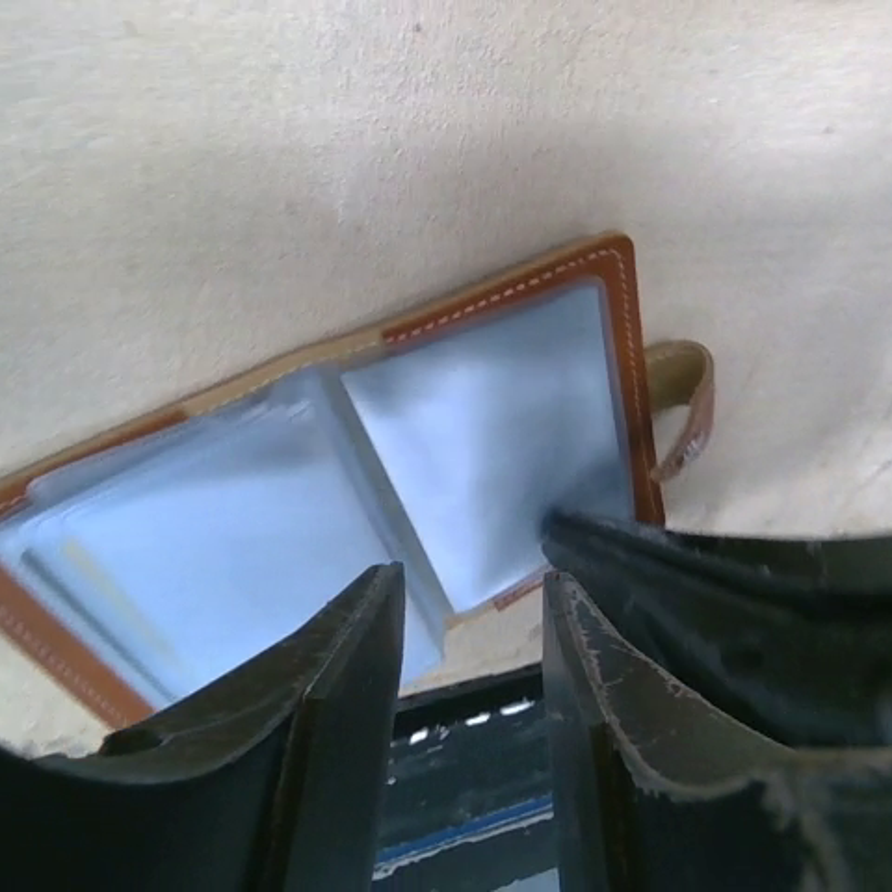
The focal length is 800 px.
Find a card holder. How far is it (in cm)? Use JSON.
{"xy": [400, 445], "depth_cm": 18.3}
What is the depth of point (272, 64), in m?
0.14
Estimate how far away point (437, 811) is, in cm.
28.3
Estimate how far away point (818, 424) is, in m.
0.25
